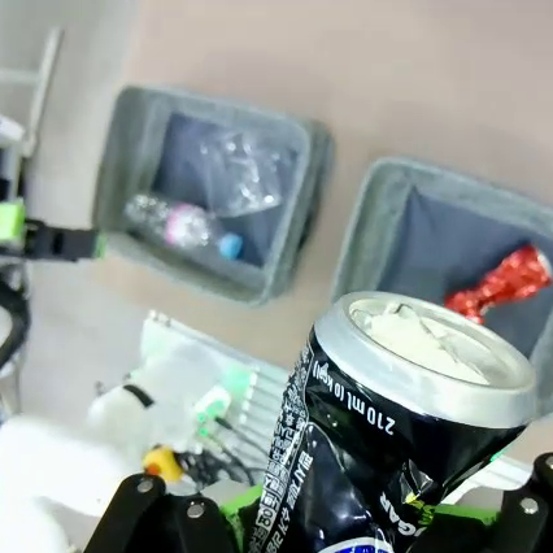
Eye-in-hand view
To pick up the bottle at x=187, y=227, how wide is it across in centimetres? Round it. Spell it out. Six centimetres.
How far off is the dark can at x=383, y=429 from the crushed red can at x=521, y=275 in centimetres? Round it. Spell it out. Forty-five centimetres.
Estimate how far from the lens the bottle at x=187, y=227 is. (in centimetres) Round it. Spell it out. Fifty-eight centimetres.
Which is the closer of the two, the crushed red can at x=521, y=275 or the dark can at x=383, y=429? The dark can.
